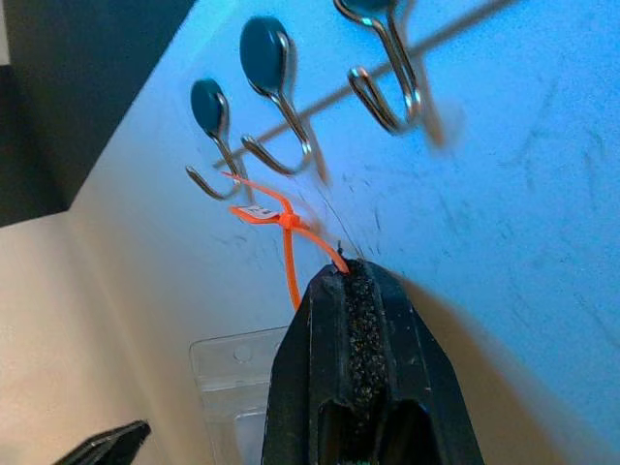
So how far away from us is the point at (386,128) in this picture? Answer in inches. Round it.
4 inches.
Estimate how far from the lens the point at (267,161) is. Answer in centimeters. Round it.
14 centimeters.
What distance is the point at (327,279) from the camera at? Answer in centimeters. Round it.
9 centimeters.
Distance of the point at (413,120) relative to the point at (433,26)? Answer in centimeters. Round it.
2 centimeters.
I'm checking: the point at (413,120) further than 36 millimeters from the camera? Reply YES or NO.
YES.
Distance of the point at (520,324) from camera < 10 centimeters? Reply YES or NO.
YES.
